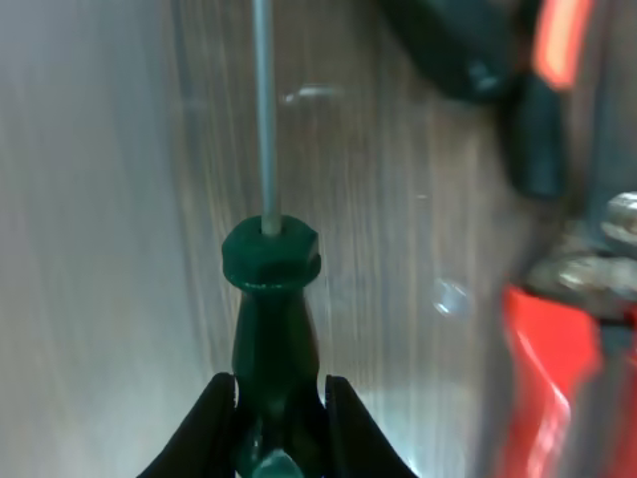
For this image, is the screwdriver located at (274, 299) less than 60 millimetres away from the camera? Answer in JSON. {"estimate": false}
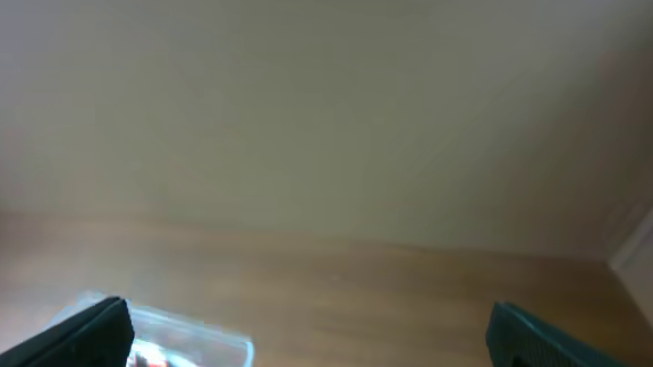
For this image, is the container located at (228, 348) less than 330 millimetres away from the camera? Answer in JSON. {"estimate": false}
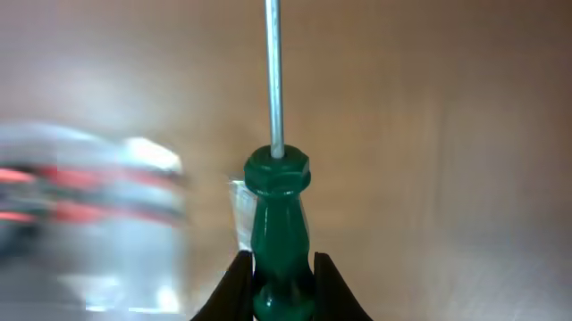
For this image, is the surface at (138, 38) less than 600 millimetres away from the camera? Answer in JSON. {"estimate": true}
